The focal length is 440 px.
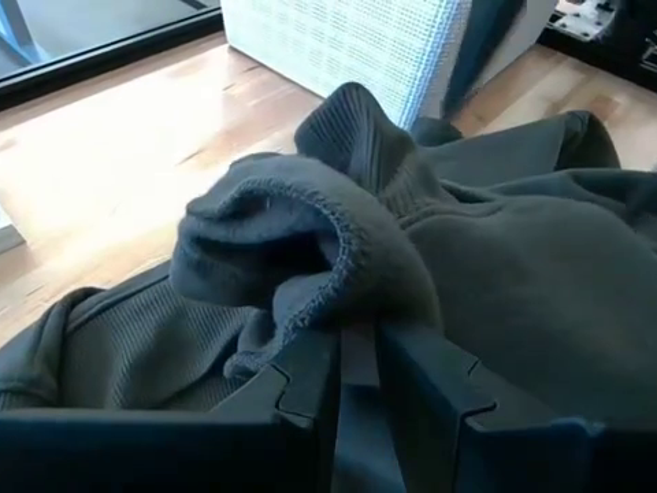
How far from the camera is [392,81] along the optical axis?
39.7 centimetres

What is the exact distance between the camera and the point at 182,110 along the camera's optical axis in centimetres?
42.9

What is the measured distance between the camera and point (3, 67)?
2.039 m

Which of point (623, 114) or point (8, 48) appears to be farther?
point (8, 48)

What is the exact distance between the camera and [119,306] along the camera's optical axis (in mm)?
249

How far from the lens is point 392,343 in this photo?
86 mm

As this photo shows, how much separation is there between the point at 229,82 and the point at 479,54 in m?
0.330

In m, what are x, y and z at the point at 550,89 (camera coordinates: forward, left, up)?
(0.542, -0.267, 0.189)

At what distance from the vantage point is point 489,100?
507 mm

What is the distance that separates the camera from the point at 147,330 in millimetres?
239

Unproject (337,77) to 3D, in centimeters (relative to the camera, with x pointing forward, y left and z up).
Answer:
(43.4, -0.8, 16.5)

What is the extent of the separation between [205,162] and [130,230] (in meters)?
0.094

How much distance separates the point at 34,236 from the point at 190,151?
0.144 m

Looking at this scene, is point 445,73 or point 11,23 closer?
point 445,73

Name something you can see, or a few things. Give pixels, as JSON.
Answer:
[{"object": "garment", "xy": [341, 322]}]

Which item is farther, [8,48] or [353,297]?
[8,48]

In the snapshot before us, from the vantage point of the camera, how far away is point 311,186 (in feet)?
0.339

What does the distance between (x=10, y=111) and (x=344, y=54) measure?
0.316 metres
